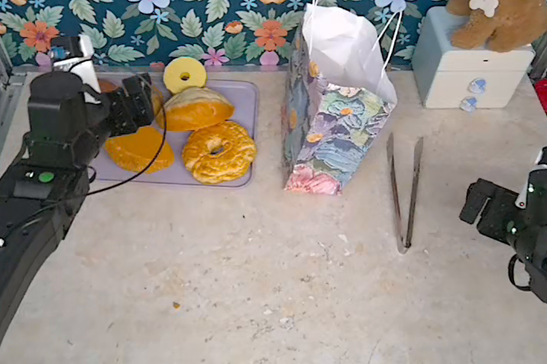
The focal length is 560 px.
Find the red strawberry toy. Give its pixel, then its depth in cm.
(545, 93), 119.9 cm
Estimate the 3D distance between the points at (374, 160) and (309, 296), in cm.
30.1
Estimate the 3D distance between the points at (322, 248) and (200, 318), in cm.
23.7
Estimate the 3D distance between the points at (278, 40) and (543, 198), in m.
0.67
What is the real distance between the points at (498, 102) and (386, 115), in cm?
42.3
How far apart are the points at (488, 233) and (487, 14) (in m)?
0.42
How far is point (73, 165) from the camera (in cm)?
62.0
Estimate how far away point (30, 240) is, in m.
0.53
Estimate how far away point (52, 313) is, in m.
0.89
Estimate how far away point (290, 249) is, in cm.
95.9
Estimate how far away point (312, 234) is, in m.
0.98
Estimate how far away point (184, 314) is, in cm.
89.2
